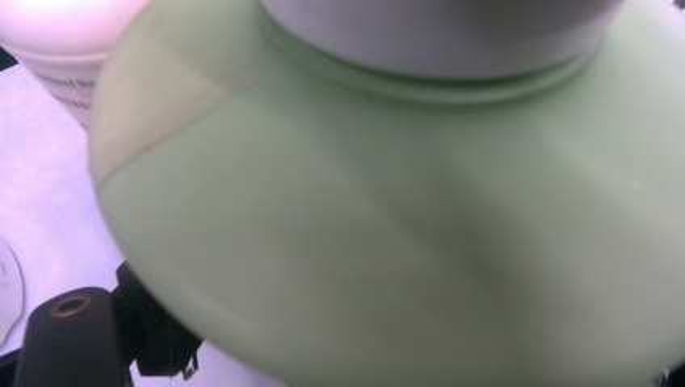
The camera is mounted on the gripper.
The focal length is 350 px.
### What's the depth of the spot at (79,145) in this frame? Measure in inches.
10.8 in

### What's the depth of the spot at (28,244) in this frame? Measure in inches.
9.1 in

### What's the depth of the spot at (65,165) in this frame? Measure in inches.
10.4 in

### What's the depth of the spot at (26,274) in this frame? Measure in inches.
8.7 in

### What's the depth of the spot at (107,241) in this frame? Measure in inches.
9.2 in

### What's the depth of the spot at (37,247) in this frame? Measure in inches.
9.1 in

